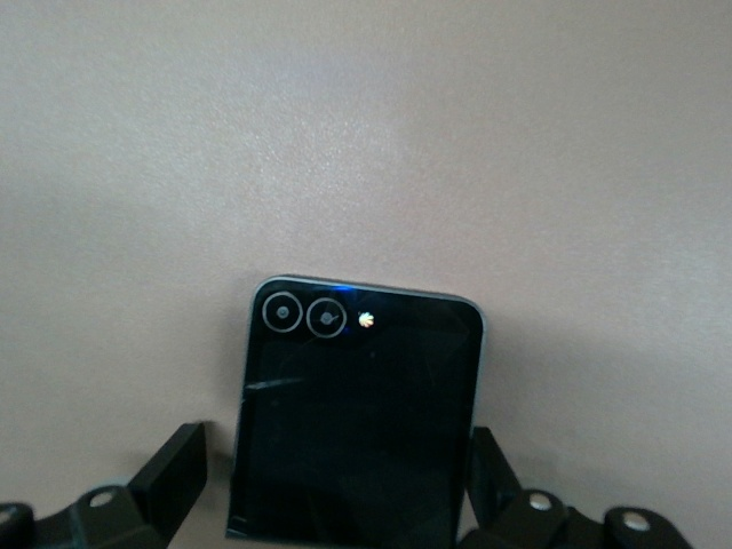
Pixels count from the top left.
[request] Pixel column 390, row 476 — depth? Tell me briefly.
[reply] It's roughly 0.140 metres from the lens.
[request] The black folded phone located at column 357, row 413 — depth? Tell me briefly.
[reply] I'd estimate 0.139 metres.
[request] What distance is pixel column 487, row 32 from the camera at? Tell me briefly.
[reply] The depth is 0.145 metres.
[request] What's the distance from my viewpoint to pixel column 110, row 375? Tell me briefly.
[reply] Looks like 0.148 metres.
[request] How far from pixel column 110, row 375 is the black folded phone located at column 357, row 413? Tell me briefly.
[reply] I'd say 0.085 metres.
